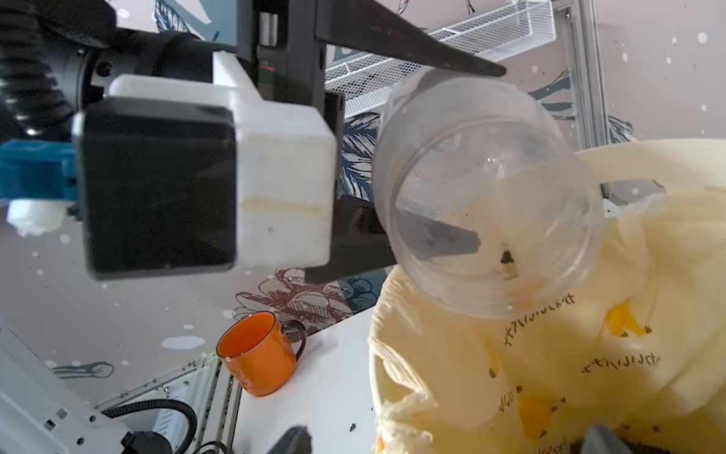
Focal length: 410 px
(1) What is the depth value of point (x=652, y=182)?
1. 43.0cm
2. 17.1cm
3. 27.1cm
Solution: 3.
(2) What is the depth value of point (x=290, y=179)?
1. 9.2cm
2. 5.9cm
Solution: 1.
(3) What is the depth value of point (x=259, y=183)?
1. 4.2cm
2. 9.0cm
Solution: 2.
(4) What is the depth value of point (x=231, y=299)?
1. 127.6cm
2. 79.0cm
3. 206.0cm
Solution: 2.
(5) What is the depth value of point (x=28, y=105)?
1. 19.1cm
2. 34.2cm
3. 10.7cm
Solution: 3.
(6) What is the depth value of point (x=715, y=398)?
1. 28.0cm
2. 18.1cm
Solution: 1.
